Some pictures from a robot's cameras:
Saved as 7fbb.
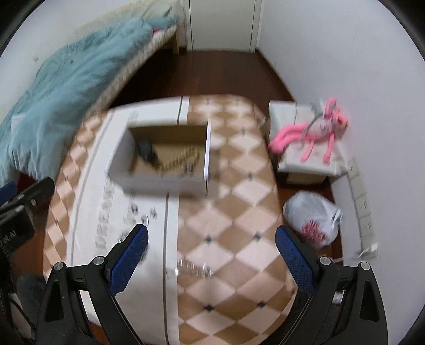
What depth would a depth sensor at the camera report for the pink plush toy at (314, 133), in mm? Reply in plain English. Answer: Somewhere near 643 millimetres.
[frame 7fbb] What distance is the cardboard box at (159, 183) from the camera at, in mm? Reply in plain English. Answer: I'd say 261 millimetres.
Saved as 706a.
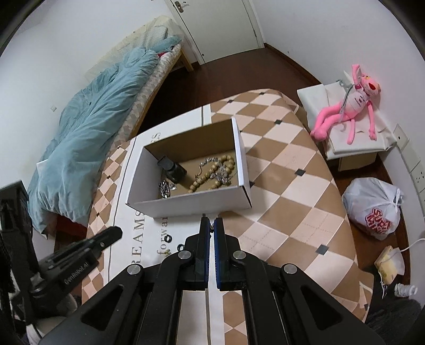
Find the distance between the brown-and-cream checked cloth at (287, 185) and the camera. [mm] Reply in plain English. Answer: I'd estimate 222 millimetres.
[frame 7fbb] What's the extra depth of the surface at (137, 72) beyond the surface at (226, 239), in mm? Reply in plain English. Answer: It's 1145 millimetres deeper.
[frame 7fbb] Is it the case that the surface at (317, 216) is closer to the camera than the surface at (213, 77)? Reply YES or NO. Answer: YES
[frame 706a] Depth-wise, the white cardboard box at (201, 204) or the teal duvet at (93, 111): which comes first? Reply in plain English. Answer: Closer: the white cardboard box
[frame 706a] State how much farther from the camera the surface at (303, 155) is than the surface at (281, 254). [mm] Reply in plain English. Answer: I'd say 55 millimetres.
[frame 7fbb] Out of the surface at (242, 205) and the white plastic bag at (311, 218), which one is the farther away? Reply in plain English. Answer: The white plastic bag at (311, 218).
